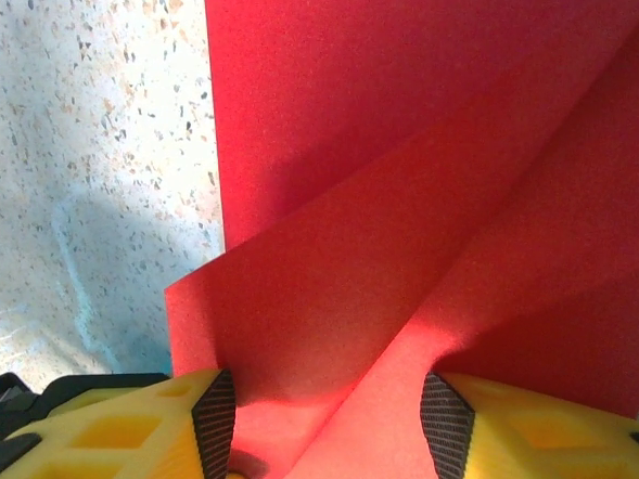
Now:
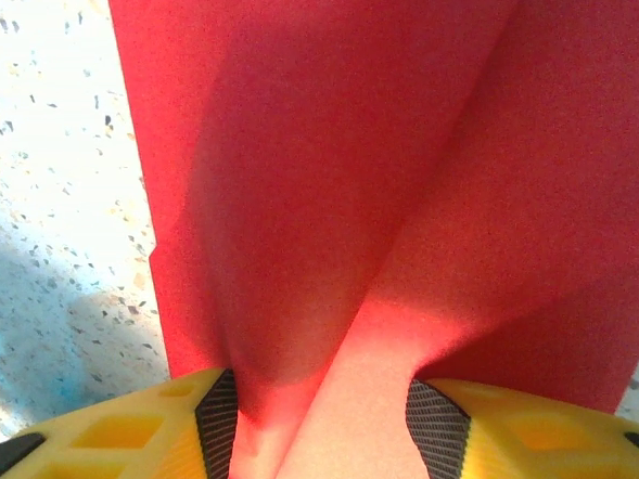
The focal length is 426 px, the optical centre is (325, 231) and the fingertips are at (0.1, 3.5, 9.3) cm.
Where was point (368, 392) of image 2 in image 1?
[388, 379]
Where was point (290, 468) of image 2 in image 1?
[315, 453]
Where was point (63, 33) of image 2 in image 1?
[162, 59]
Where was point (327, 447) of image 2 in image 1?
[349, 433]
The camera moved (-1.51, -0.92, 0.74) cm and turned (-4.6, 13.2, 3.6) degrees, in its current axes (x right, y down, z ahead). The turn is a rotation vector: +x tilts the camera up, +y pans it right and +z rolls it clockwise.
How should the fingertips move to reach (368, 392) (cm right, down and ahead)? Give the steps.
Match in image 1: (388, 379)
Lens distortion: small
With the camera's turn undone = (388, 379) rotated by (4.6, -13.2, -3.6) degrees = (297, 339)
Parallax in x = 297 - 368 = -71 px
Pixels from centre = 297 - 325 = -28 px
Depth = (focal length · move right - pixels from centre · move ahead) / parallax = (426 · (-1.51) - (-28) · 0.74) / (-71) = (-643.26 - (-20.72)) / (-71) = -622.54 / (-71) = 8.8 cm
Right of the camera = (x - centre x) · depth / focal length = (368 - 325) · 8.8 / 426 = 0.9 cm
Down from the camera = (y - centre y) · depth / focal length = (392 - 231) · 8.8 / 426 = 3.3 cm
Offset = (right, down, depth) - fingertips = (0.9, 3.3, 8.8) - (0.1, 3.5, 9.3) = (0.8, -0.2, -0.5) cm
Between the fingers? yes
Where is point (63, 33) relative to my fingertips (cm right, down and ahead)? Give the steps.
Match in image 1: (162, 59)
Lens distortion: small
With the camera's turn undone = (162, 59) rotated by (4.6, -13.2, -3.6) degrees = (12, 7)
Parallax in x = 12 - 63 = -51 px
Pixels from centre = 12 - 325 = -313 px
Depth = (focal length · move right - pixels from centre · move ahead) / parallax = (426 · (-1.51) - (-313) · 0.74) / (-51) = (-643.26 - (-231.62)) / (-51) = -411.64 / (-51) = 8.1 cm
Right of the camera = (x - centre x) · depth / focal length = (63 - 325) · 8.1 / 426 = -5.0 cm
Down from the camera = (y - centre y) · depth / focal length = (33 - 231) · 8.1 / 426 = -3.8 cm
Offset = (right, down, depth) - fingertips = (-5.0, -3.8, 8.1) - (0.1, 3.5, 9.3) = (-5.1, -7.3, -1.2) cm
Between the fingers? no
